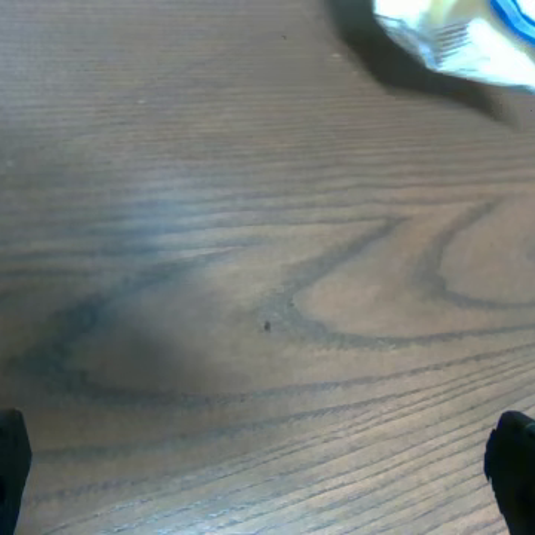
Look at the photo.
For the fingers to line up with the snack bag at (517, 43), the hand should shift 14.9 cm right.
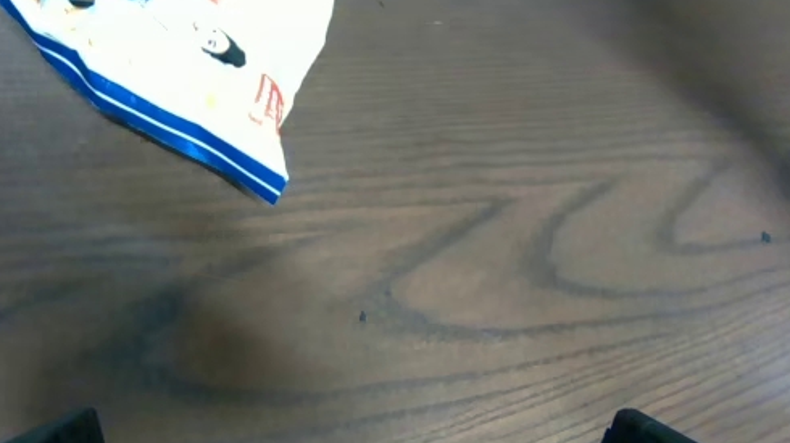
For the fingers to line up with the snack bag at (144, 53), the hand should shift 7.6 cm left.
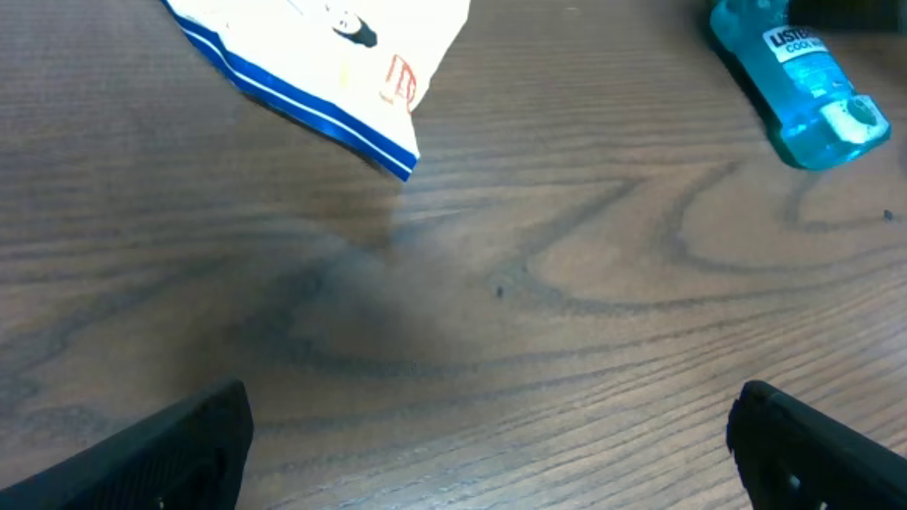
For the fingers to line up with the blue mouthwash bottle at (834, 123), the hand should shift 20.7 cm right.
